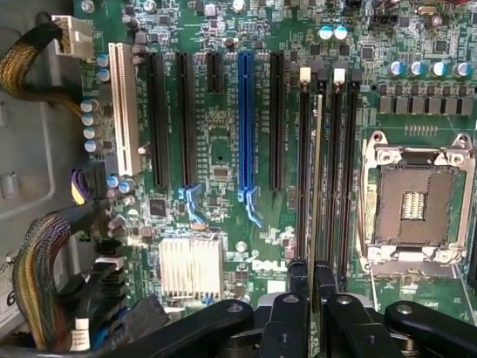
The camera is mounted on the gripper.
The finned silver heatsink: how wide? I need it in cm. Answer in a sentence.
The real width of the finned silver heatsink is roughly 4.6 centimeters.
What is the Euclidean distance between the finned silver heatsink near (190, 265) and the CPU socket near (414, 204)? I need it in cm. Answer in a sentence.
The distance of the finned silver heatsink from the CPU socket is about 16.4 centimeters.
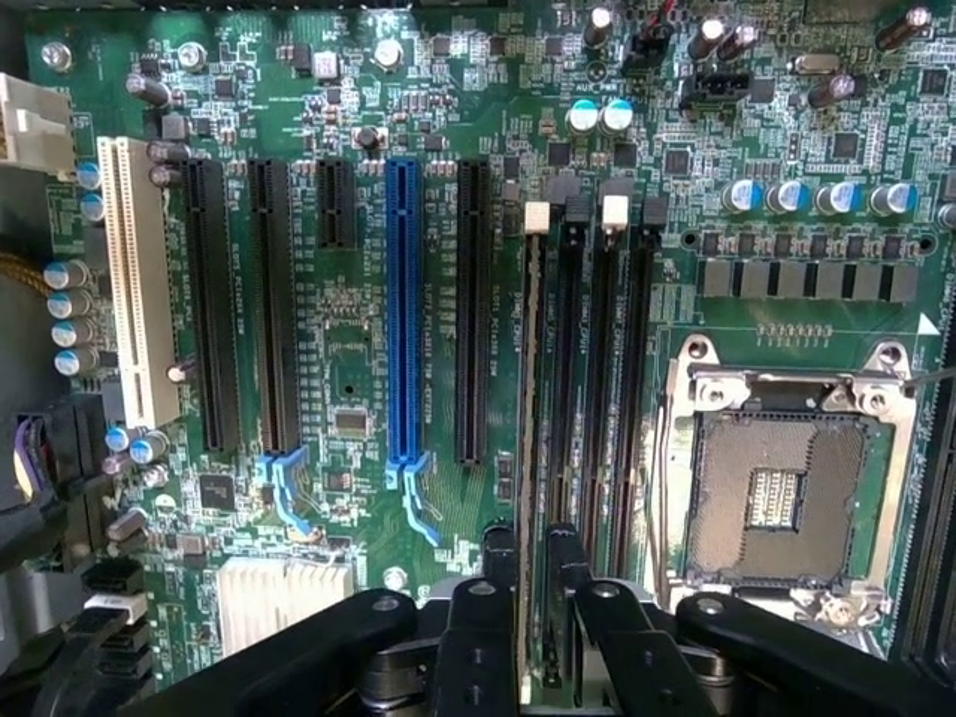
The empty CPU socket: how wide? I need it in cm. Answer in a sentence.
The real width of the empty CPU socket is roughly 4.7 centimeters.
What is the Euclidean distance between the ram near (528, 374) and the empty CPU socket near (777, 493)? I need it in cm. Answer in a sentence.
The distance of the ram from the empty CPU socket is about 8.7 centimeters.
